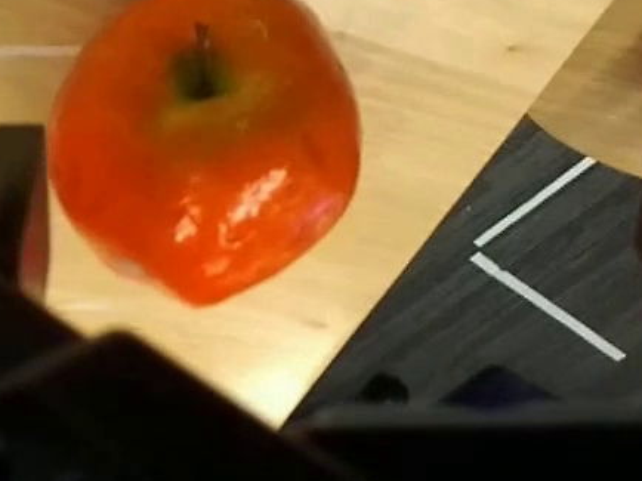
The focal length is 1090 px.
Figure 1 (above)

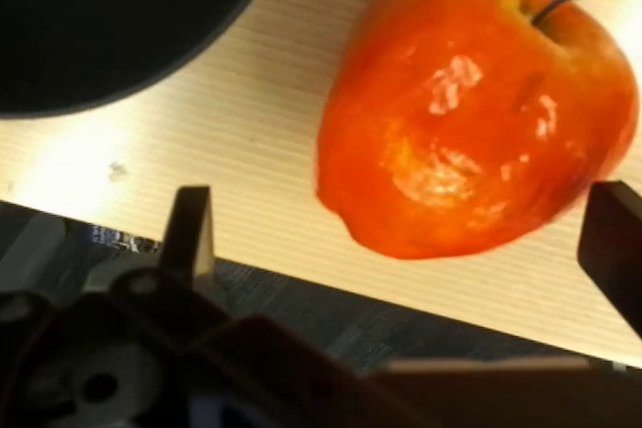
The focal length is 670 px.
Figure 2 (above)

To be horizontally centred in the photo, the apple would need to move left.
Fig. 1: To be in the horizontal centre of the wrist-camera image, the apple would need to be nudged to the right.
